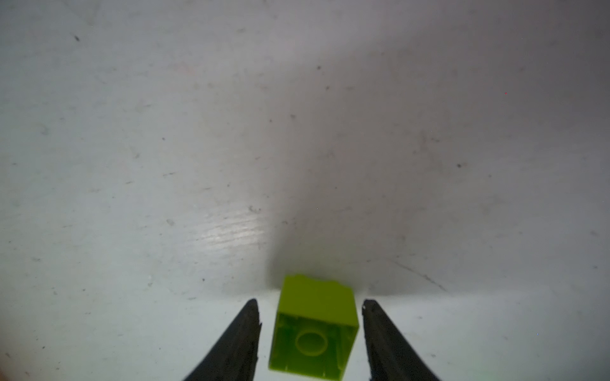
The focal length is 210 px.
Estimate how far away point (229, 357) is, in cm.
6.5
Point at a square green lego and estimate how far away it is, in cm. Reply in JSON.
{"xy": [316, 319], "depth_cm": 8.3}
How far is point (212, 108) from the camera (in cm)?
8.1
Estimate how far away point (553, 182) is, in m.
0.087
